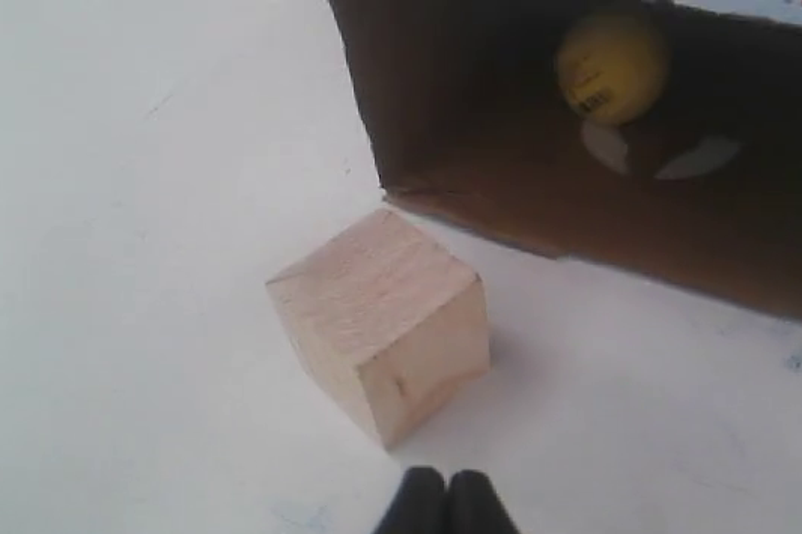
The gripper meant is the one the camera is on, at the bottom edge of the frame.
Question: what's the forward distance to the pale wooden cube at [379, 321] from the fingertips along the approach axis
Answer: Still 16 centimetres.

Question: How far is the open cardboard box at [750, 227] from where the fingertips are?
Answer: About 29 centimetres straight-line.

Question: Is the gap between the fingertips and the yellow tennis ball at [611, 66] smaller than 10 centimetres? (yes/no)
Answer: No.

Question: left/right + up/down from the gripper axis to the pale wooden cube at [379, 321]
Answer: To line the gripper up with the pale wooden cube at [379, 321] in its own frame, it should move 2 centimetres left and 2 centimetres down.

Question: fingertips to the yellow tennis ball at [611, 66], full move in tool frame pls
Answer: The hand-frame displacement from the fingertips to the yellow tennis ball at [611, 66] is 9 centimetres right, 6 centimetres up and 32 centimetres forward.

